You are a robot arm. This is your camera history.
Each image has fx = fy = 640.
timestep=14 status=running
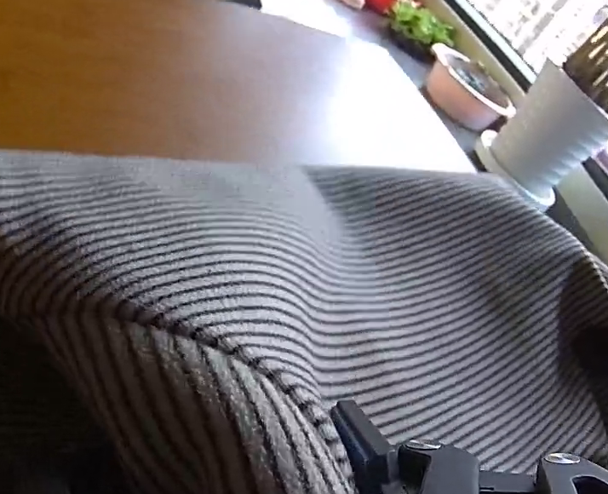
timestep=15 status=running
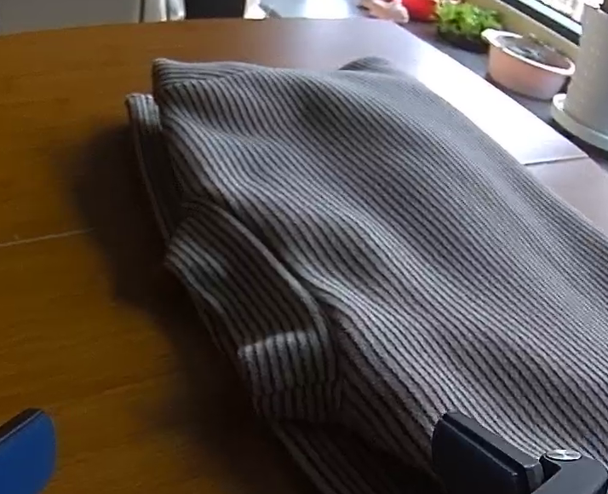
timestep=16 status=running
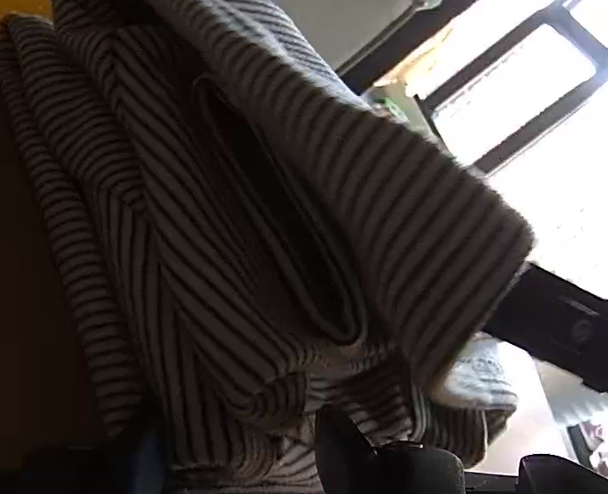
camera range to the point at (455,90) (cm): 352
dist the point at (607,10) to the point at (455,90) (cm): 101
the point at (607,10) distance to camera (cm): 293
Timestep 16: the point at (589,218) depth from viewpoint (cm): 259
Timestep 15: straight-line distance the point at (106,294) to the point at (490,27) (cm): 249
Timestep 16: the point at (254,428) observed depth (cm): 13
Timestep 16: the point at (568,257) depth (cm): 259
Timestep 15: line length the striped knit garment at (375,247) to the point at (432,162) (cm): 7
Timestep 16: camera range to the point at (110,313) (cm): 15
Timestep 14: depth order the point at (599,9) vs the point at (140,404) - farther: point at (599,9)
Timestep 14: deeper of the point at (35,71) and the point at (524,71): point at (524,71)
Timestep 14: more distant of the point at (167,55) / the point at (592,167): point at (592,167)
